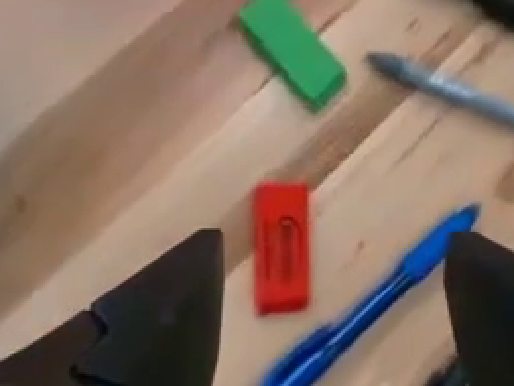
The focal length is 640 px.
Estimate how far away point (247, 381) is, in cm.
24.4
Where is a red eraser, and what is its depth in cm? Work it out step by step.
Location: (280, 245)
Edges: (281, 182), (281, 314)
Apparent size = 314 - 182 = 132 px
Real size ~ 5.1 cm
Depth = focal length * real size / apparent size = 640 * 5.1 / 132 = 24.7 cm
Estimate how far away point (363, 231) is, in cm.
26.2
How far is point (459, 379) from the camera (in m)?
0.271
